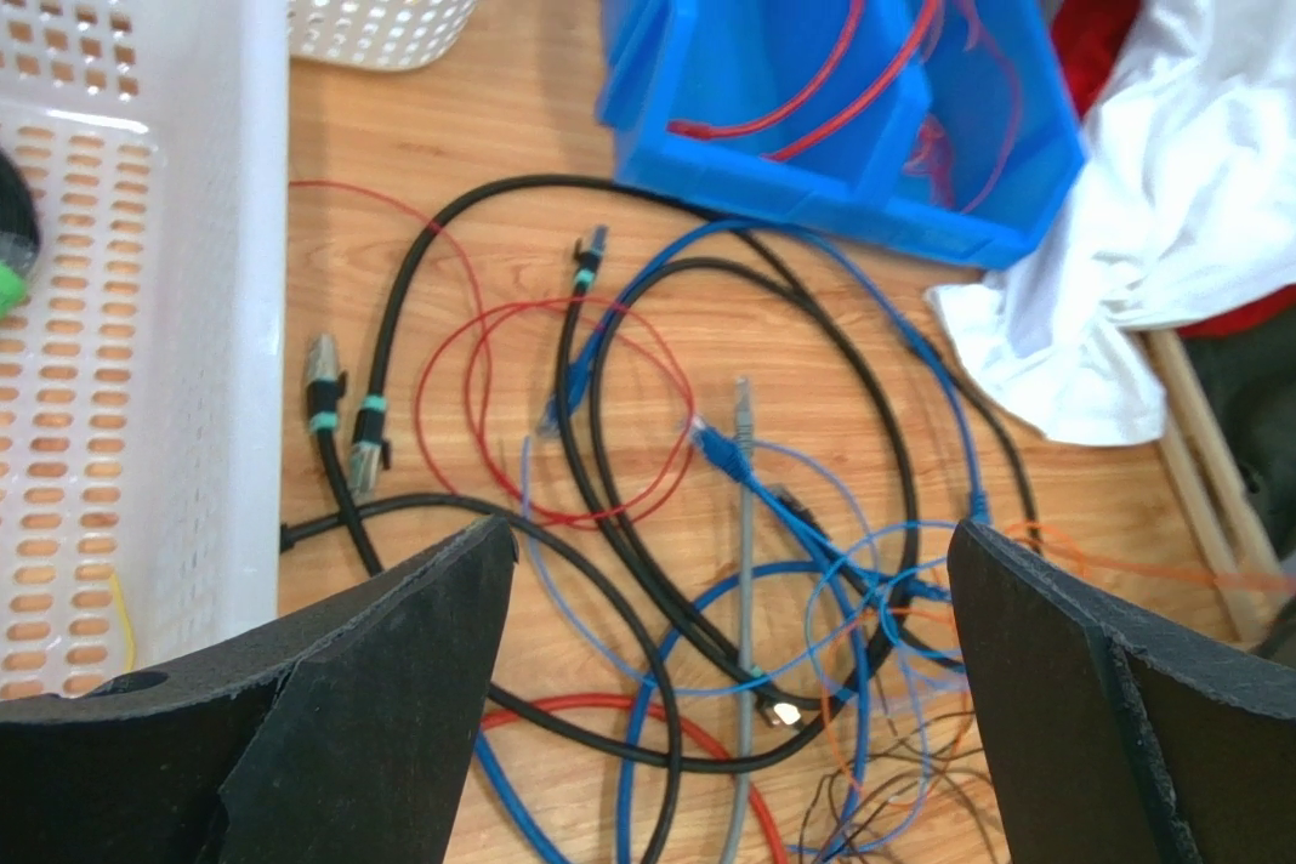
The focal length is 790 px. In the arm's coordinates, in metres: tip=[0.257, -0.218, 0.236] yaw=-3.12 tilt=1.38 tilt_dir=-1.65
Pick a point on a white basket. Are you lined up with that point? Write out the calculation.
White basket: at (117, 392)
Where the gripper would land, going straight down: (467, 707)
Gap right in the image ≈ -0.151 m
Gap up in the image ≈ 0.099 m
Image right, in the arm's axes = (cos(yaw), sin(yaw)) = (cos(-3.12), sin(-3.12)) = (-1.000, -0.022)
Image up, in the arm's axes = (-sin(yaw), cos(yaw)) = (0.022, -1.000)
Move = gap right · image right + gap up · image up = -0.151 · (-1.000, -0.022) + 0.099 · (0.022, -1.000) = (0.153, -0.096) m
Target = tip + move = (0.257, -0.218) + (0.153, -0.096) = (0.410, -0.314) m
Length of the move = √(0.153² + (-0.096)²) = 0.181 m
Lined up (within 0.02 m)? 0.181 ≥ 0.02, so no
